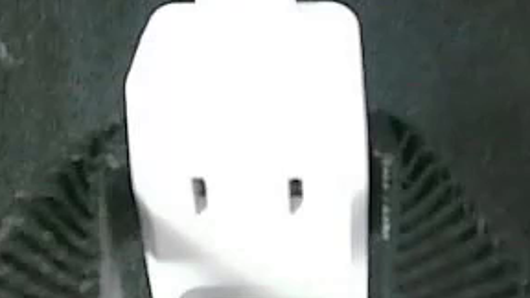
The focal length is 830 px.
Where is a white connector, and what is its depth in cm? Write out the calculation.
Pixel: (249, 133)
Edges: (143, 226), (367, 216)
Apparent size = sqrt((367 - 143)^2 + (226 - 216)^2) = 224 px
True size: about 3.1 cm
Depth = focal length * true size / apparent size = 830 * 3.1 / 224 = 11.5 cm
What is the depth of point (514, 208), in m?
0.229
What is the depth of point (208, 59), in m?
0.113
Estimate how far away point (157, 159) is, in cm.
11.4
